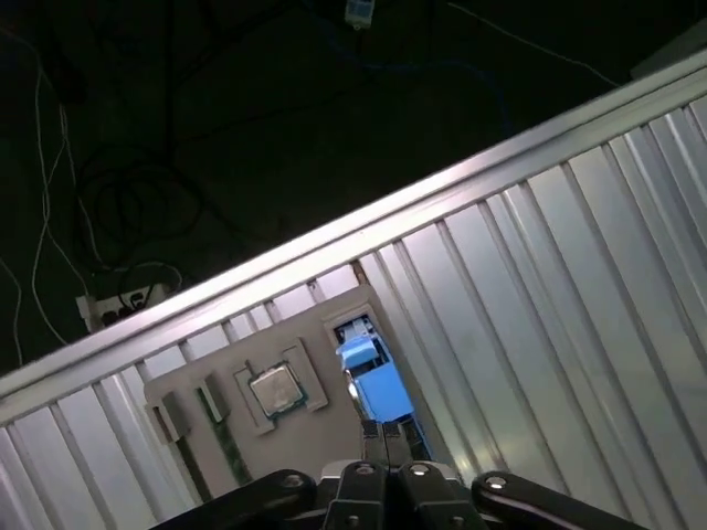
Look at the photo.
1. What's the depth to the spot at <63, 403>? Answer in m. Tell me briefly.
0.360 meters or so.
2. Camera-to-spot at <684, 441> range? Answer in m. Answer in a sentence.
I'd say 0.375 meters.
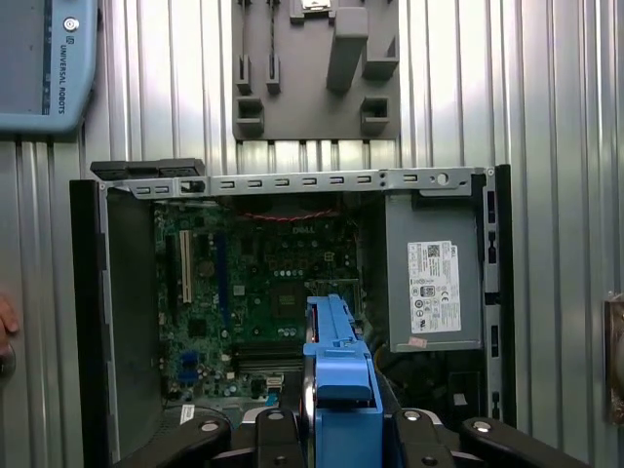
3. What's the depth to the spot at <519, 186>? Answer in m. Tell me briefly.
0.488 meters or so.
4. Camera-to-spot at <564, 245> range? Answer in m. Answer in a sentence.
I'd say 0.490 meters.
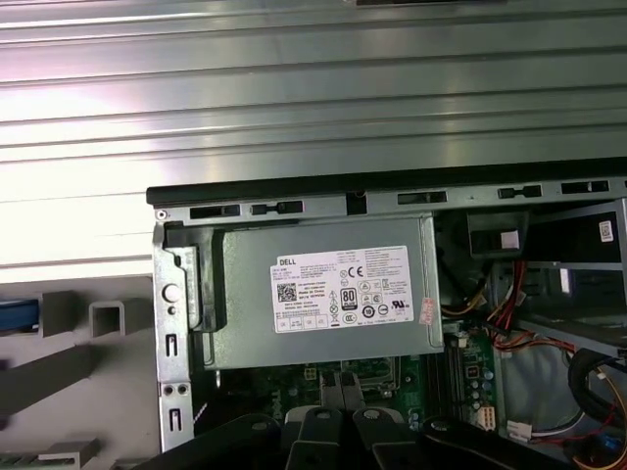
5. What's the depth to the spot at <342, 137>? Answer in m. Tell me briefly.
0.382 meters or so.
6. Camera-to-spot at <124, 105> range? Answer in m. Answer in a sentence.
I'd say 0.381 meters.
